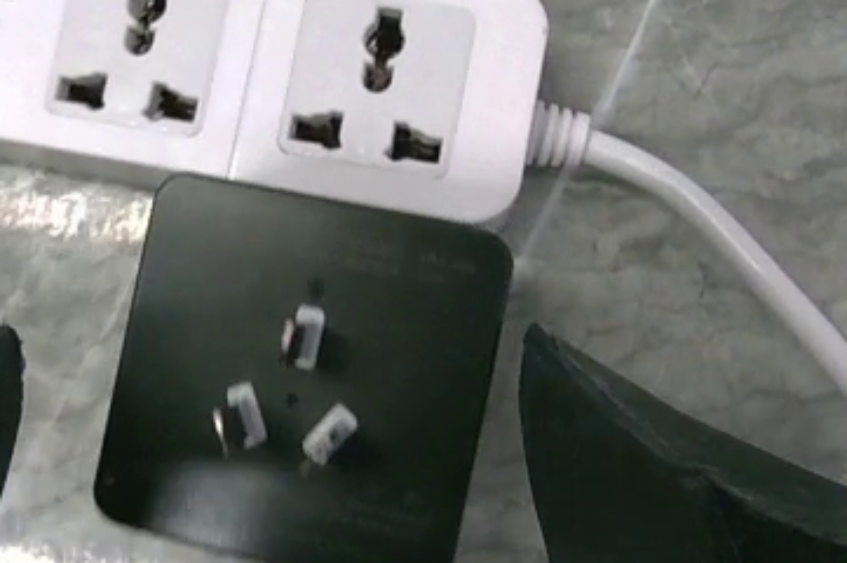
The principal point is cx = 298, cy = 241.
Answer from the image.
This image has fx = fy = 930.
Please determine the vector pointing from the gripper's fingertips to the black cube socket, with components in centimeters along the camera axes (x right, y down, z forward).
(2.6, -0.9, 2.0)
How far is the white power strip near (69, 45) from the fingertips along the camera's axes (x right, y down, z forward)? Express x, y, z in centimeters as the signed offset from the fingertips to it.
(-4.2, -5.9, 4.2)
